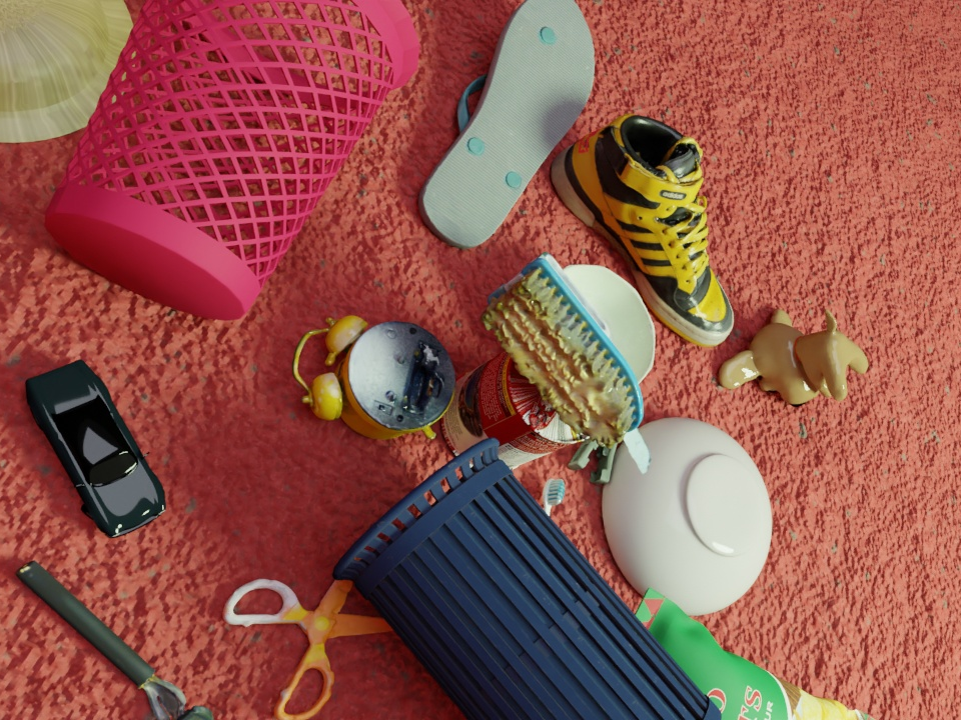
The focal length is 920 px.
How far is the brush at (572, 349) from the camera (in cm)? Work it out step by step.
Edge pixels: (510, 281), (625, 434)
Physical size across the line of sight ≈ 13.3 cm
Apparent size = √((625 - 510)² + (434 - 281)²) = 191 px
Depth = focal length · physical size / apparent size = 920 · 13.3 / 191 = 64.1 cm
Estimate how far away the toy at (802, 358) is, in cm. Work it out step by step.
Edge pixels: (719, 368), (868, 368)
Physical size across the line of sight ≈ 14.7 cm
Apparent size = 868 - 719 = 149 px
Depth = focal length · physical size / apparent size = 920 · 14.7 / 149 = 90.8 cm
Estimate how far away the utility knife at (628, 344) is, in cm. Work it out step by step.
Edge pixels: (546, 253), (577, 468)
Physical size across the line of sight ≈ 17.4 cm
Apparent size = √((577 - 546)² + (468 - 253)²) = 217 px
Depth = focal length · physical size / apparent size = 920 · 17.4 / 217 = 73.8 cm
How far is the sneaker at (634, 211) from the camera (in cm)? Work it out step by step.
Edge pixels: (576, 141), (731, 332)
Physical size across the line of sight ≈ 22.6 cm
Apparent size = √((731 - 576)² + (332 - 141)²) = 246 px
Depth = focal length · physical size / apparent size = 920 · 22.6 / 246 = 84.5 cm
